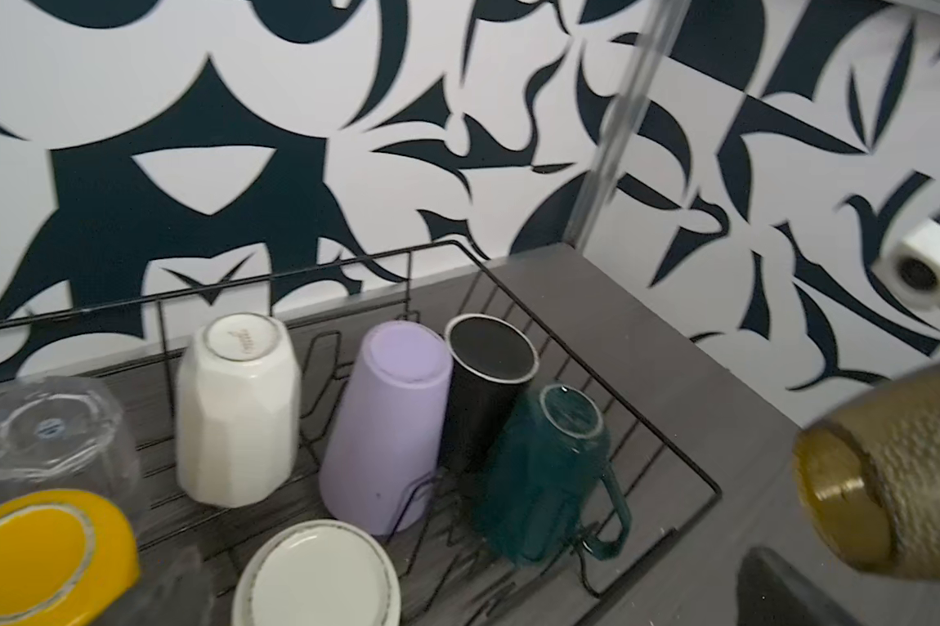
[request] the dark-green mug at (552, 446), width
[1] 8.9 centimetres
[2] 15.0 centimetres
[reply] 1
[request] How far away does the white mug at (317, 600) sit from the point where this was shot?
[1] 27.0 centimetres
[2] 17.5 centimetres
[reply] 1
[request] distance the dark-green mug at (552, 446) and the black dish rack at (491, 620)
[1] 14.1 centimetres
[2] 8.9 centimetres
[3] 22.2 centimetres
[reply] 1
